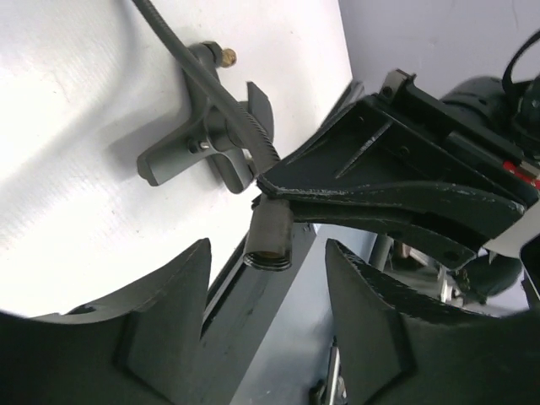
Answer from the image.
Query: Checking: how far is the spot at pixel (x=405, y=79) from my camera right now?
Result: Approximately 17.8 cm
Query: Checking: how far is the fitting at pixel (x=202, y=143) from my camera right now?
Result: Approximately 32.9 cm
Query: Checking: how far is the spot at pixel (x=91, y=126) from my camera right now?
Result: Approximately 28.4 cm
